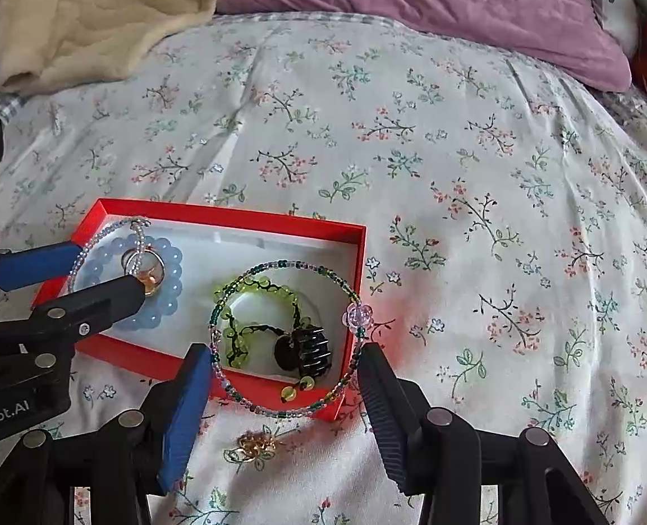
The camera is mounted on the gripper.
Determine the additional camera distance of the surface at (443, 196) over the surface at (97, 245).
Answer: about 7.6 cm
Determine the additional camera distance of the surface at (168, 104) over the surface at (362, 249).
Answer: about 18.3 cm
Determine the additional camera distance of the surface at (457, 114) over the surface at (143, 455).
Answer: about 25.7 cm
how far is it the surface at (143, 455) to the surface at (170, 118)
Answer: about 37.4 cm
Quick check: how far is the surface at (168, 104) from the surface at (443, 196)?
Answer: about 32.8 cm
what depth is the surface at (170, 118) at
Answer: about 34.1 cm
